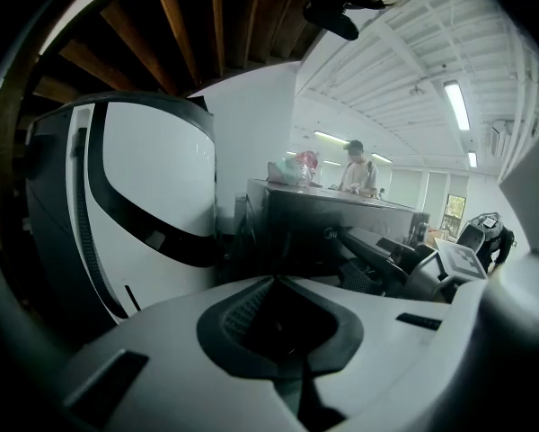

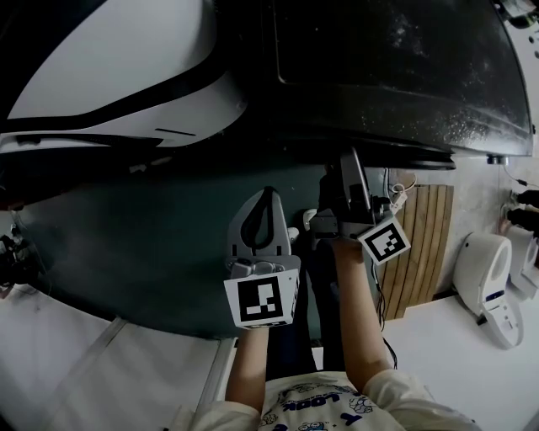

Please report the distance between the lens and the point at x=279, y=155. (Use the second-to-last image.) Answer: Approx. 1.58 m.
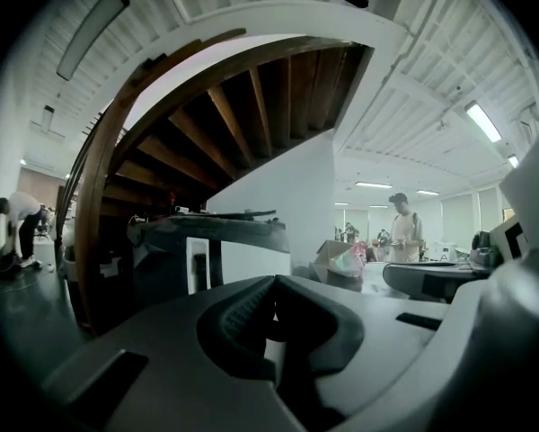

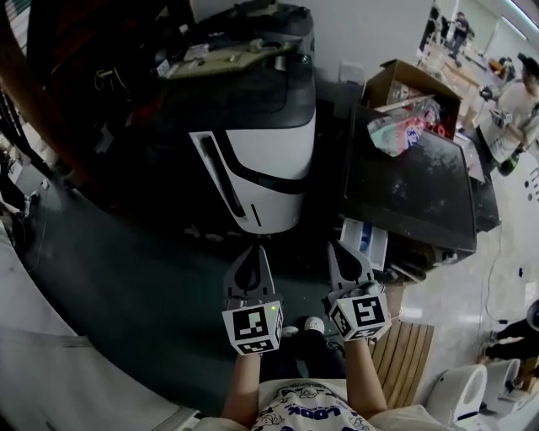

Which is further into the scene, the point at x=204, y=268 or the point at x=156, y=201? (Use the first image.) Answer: The point at x=204, y=268.
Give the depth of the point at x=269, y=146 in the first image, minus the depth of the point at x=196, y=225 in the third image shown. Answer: 1.07 m.
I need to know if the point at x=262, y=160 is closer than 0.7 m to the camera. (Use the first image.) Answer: No.
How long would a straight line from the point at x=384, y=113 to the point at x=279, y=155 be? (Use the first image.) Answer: Approx. 2.50 m.
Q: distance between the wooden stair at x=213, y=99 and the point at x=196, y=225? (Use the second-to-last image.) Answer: Approx. 0.78 m.
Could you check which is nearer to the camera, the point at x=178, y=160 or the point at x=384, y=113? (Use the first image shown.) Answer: The point at x=178, y=160.
